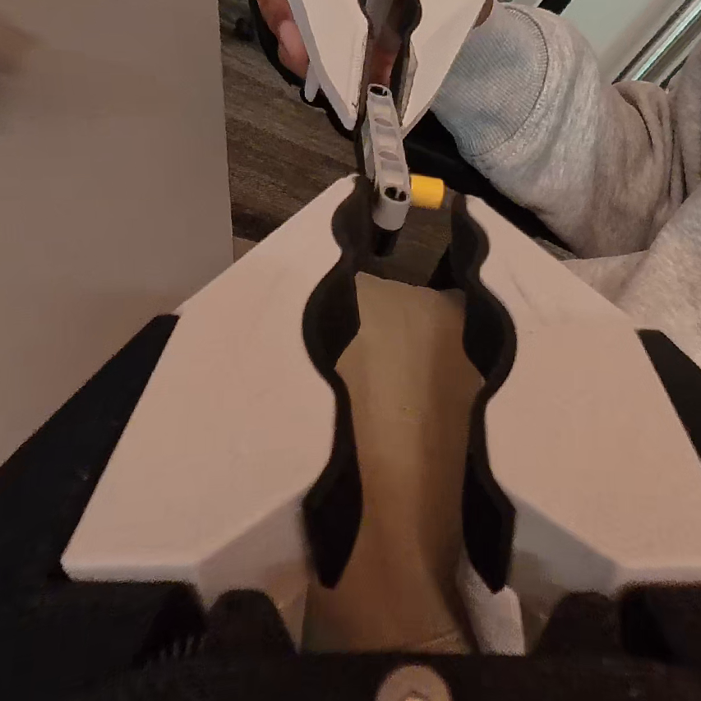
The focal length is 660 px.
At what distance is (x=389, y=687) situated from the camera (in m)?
0.056

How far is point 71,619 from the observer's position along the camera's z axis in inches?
2.64

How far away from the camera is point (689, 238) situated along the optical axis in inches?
10.35

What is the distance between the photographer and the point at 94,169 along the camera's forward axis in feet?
0.739

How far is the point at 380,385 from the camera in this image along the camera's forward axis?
24.4 cm

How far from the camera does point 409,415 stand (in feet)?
0.791

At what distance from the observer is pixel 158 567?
7.0 cm

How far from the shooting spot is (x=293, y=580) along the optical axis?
75 millimetres

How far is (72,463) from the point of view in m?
0.080
